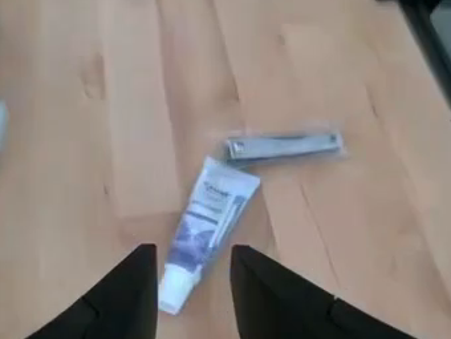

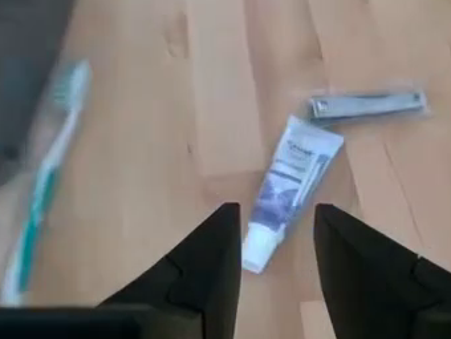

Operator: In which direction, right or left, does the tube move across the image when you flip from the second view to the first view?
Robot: Left
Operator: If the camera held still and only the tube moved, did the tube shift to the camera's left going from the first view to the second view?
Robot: No
